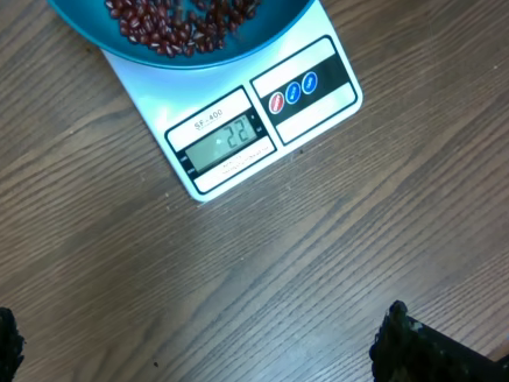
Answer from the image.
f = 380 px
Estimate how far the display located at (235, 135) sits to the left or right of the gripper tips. 0.023 m right, roughly.
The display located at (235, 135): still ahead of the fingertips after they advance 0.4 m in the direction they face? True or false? False.
